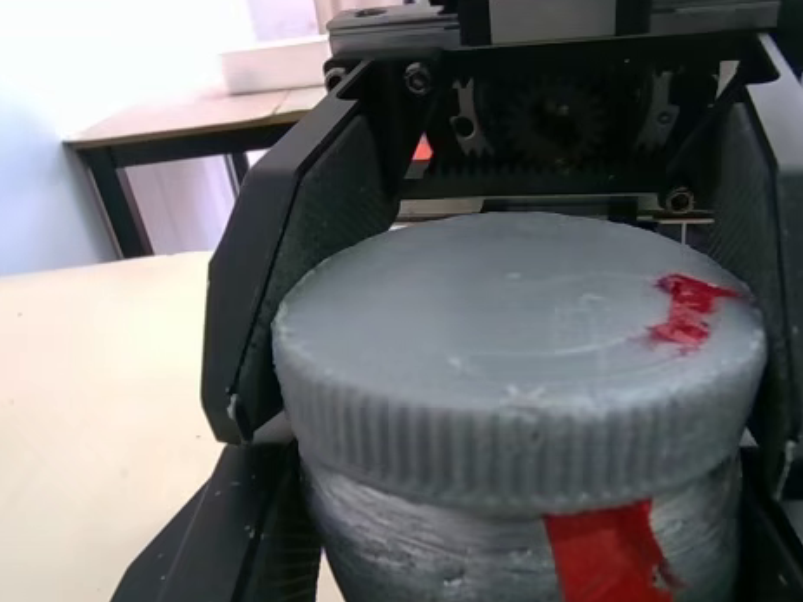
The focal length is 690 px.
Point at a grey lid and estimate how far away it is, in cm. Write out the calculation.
Position in the image: (514, 354)
Edge pixels: (276, 362), (762, 362)
Size in the image = 762 - 276 = 486 px
Actual size: about 4.4 cm
Distance = focal length * actual size / size in the image = 690 * 4.4 / 486 = 6.2 cm
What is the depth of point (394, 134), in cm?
11.4
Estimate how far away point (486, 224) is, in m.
0.091
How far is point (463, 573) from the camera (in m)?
0.061
